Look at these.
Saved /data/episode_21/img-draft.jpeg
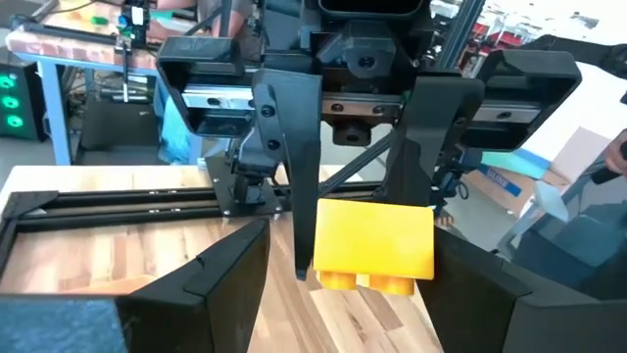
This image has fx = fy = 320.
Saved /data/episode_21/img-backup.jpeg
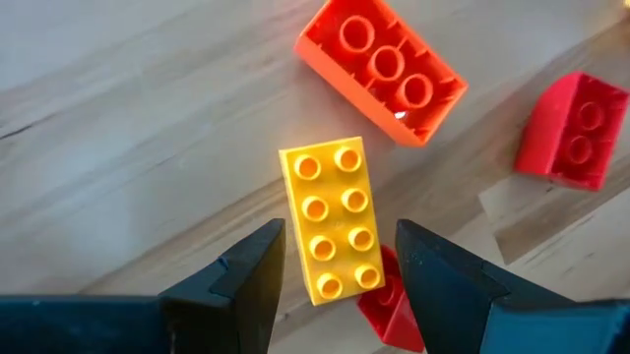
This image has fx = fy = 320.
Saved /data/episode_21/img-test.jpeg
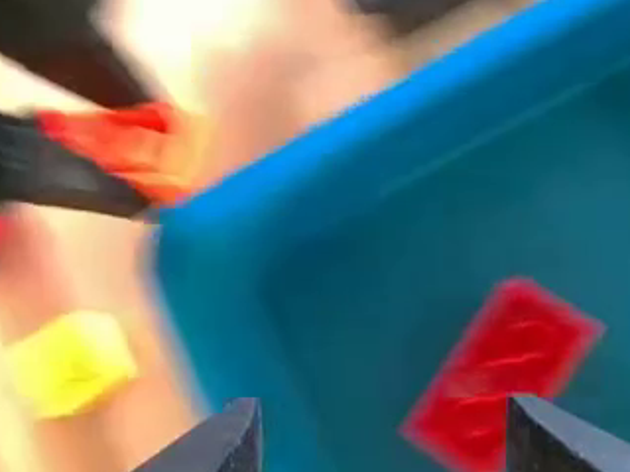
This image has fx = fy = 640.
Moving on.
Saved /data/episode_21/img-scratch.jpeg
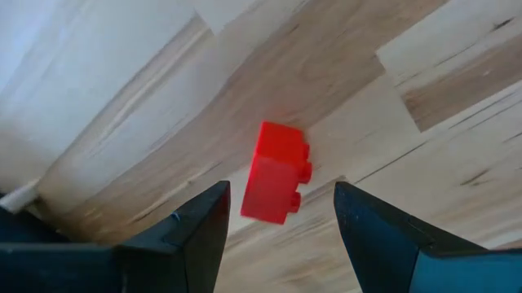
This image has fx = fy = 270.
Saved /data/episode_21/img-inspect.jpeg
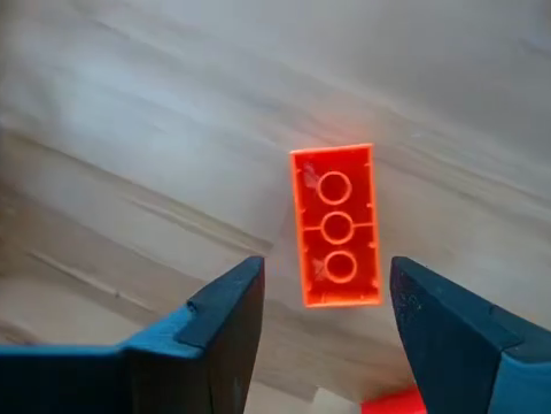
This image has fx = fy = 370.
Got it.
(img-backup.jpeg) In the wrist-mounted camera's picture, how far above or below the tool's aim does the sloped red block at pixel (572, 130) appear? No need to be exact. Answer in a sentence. In the gripper's frame, the sloped red block at pixel (572, 130) sits relative to its pointing line, up or down, at 3cm up.
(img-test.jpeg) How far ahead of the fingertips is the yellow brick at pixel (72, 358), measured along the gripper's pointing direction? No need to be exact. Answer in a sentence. The yellow brick at pixel (72, 358) lies ahead of the gripper tips, along the gripper axis, by 15cm.
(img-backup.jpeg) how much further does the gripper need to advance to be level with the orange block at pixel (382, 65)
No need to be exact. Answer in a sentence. The forward distance from the fingertips along the gripper's pointing direction to the orange block at pixel (382, 65) is 4cm.
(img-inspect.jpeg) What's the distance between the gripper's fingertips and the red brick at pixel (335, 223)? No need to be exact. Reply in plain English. Distance from the fingertips to the red brick at pixel (335, 223): 5cm.
